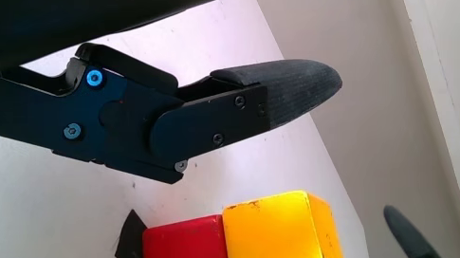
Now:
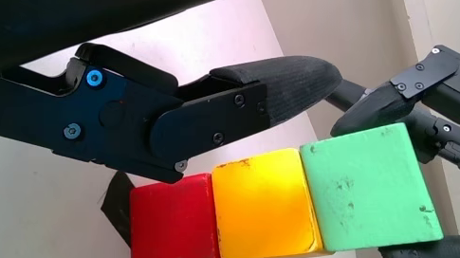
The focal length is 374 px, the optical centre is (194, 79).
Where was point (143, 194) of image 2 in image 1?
[155, 235]
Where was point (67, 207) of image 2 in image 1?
out of view
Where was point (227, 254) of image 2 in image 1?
out of view
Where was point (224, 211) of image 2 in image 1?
[236, 254]
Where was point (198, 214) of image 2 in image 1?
out of view
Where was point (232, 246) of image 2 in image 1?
out of view
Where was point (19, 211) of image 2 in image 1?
out of view
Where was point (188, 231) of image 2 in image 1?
out of view
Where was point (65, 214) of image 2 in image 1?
out of view
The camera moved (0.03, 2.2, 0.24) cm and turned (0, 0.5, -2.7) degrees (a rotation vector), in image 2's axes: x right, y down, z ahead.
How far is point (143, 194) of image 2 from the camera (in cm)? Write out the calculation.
Same point in image 1: (155, 235)
Lens distortion: small
Corrected for the turn = (155, 235) rotated by (0, -0.5, 2.7) degrees = (144, 233)
Shift in y = 233 - 194 = 39 px
Pixels from centre = 233 - 79 = 154 px
Depth = (focal length * move down - pixels from centre * move ahead) / shift = (374 * 2.2 - 154 * 0.24) / 39 = (822.8 - 36.96) / 39 = 785.84 / 39 = 20.1 cm
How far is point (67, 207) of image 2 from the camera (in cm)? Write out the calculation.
Same point in image 1: out of view, so can't triangulate
Depth ≈ 16.6 cm
